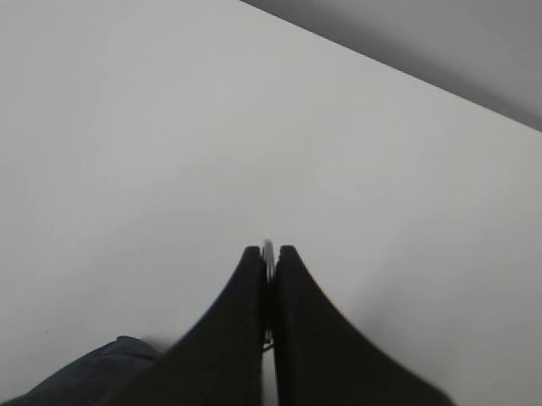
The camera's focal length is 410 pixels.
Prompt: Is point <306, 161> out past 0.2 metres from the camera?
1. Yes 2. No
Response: 1

